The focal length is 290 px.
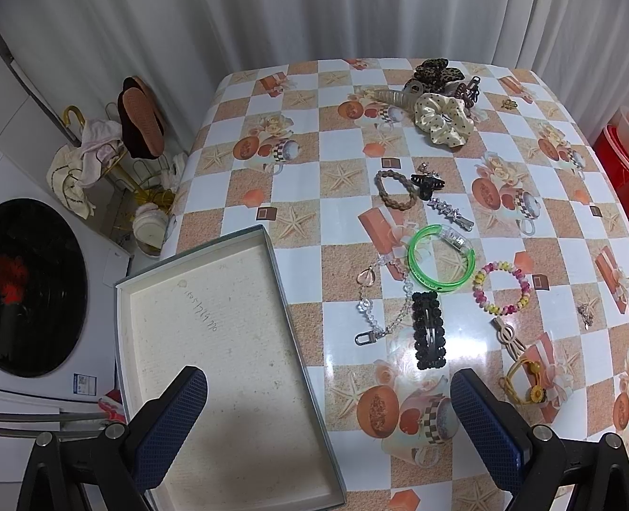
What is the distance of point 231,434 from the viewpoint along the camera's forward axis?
249 millimetres

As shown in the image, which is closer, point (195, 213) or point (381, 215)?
point (381, 215)

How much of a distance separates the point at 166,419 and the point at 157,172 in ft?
4.032

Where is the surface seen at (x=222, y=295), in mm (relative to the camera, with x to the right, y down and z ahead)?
(-104, 44, 316)

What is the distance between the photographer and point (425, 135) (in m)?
0.395

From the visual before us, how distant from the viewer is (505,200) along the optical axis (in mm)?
330

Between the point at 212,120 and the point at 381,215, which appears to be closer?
the point at 381,215

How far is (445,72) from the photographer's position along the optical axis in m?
0.400

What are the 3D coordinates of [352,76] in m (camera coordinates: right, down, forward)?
(0.070, -0.351, 0.489)

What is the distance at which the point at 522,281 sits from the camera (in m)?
0.277

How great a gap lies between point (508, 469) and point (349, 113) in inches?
18.91

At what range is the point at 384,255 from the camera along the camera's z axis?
0.319 metres

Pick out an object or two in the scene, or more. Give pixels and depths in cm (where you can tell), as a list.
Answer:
- black beaded clip (427, 331): 27.3 cm
- pink-and-yellow bead bracelet (504, 288)
- shallow grey tray (210, 491): 22.3 cm
- green bangle (440, 257)
- washing machine (16, 288)
- brown braided bracelet (394, 189)

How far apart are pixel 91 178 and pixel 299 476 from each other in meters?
0.837

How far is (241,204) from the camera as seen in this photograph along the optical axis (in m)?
0.375

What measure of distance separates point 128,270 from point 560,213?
1.362 m

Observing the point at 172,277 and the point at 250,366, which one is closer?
the point at 250,366

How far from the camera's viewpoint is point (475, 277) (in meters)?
0.292
